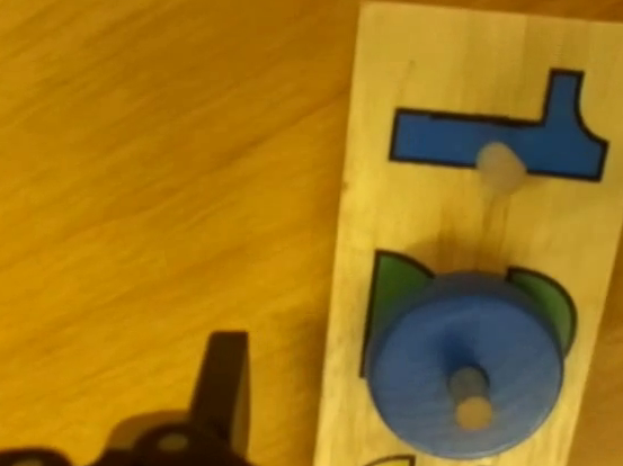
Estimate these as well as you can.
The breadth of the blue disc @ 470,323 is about 3.8 centimeters.
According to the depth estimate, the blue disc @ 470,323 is 15.5 centimeters from the camera.
